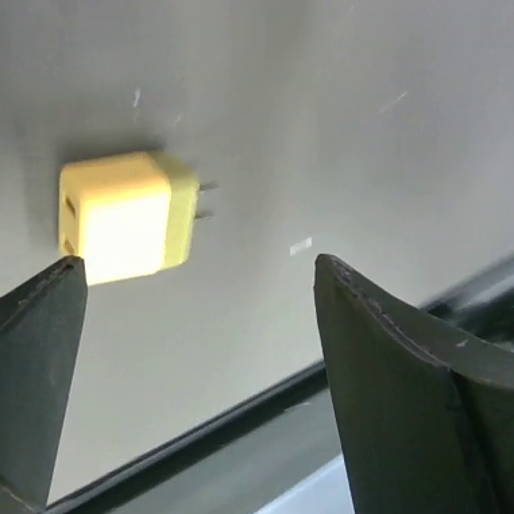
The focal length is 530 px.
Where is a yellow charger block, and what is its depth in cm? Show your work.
Position in the image: (126, 205)
Opposite edges: (60, 218), (193, 218)
Apparent size = 193 - 60 = 133 px
True size ≈ 4.9 cm
Distance = focal length · true size / apparent size = 530 · 4.9 / 133 = 19.5 cm
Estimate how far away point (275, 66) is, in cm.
22.1
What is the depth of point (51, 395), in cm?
11.7
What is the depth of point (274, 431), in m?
0.388
